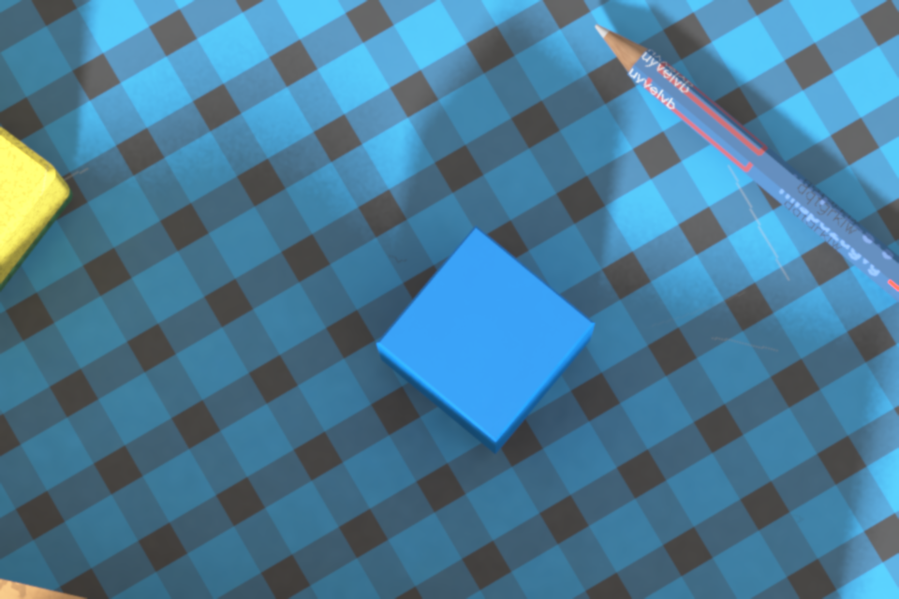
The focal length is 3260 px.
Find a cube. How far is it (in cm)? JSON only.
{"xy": [485, 339], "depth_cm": 83.7}
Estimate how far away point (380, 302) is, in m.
0.88
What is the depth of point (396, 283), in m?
0.88
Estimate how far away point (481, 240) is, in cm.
84.0
